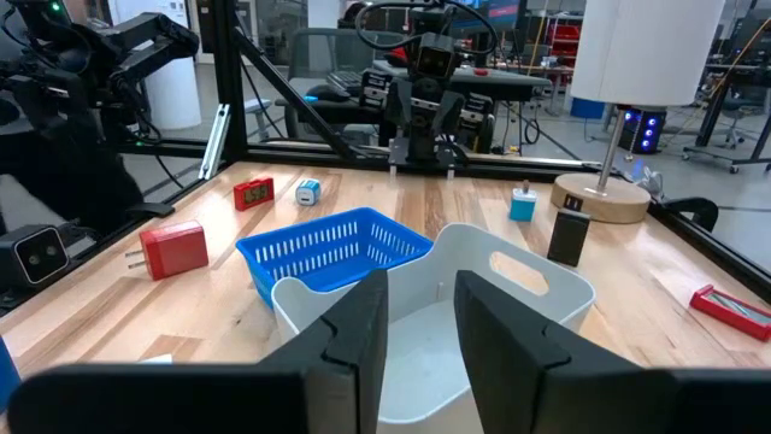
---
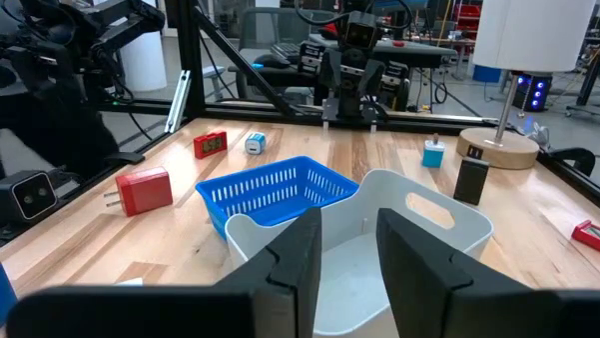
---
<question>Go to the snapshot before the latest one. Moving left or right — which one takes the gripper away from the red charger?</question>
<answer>Right</answer>
